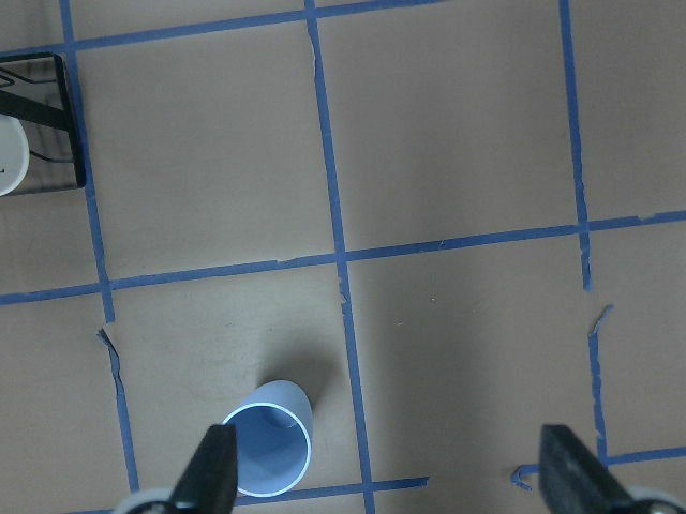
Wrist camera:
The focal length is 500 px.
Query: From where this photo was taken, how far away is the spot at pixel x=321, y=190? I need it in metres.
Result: around 0.495 m
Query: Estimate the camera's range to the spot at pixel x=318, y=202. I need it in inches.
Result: around 19.5 in
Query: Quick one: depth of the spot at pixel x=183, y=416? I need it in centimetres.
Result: around 51.7 cm
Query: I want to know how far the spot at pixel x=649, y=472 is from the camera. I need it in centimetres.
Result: around 50.8 cm
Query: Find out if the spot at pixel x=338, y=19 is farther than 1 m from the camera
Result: nope
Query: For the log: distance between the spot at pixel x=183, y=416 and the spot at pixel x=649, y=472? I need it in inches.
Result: around 18.9 in
